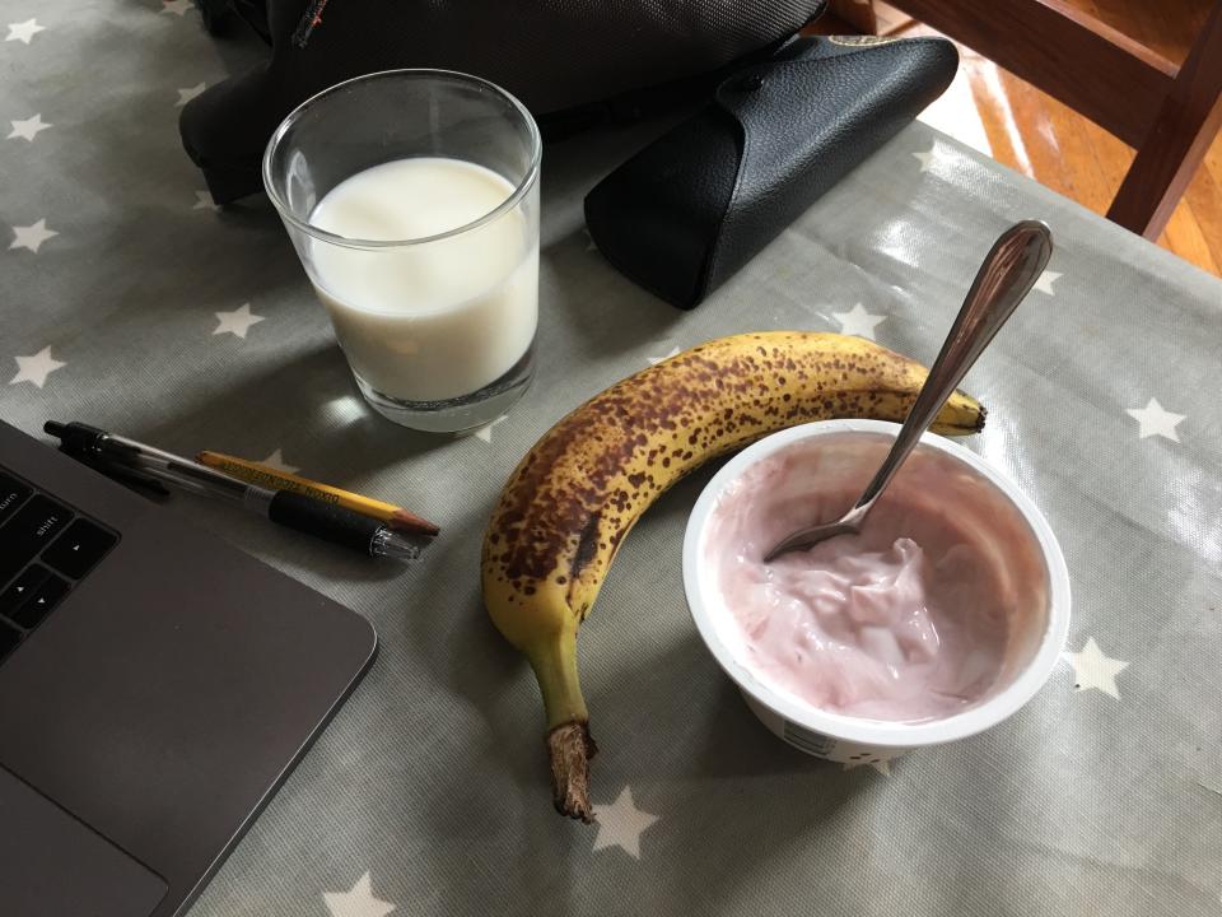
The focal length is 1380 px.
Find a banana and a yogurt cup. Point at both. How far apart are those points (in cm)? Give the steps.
Banana: pixel (638, 469), depth ≈ 38.5 cm
Yogurt cup: pixel (844, 726), depth ≈ 31.5 cm
Difference across the image ≈ 7.4 cm
Depth difference = 38.5 - 31.5 = 7.0 cm
Total distance = √(difference across the image² + depth difference²) = √(7.4² + 7.0²) = 10.2 cm
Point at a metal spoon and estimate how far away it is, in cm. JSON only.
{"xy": [950, 363], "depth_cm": 33.6}
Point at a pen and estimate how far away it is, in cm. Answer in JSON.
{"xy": [234, 492], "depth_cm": 40.3}
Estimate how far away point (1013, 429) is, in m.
0.418
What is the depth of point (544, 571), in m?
0.368
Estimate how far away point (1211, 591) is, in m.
0.384
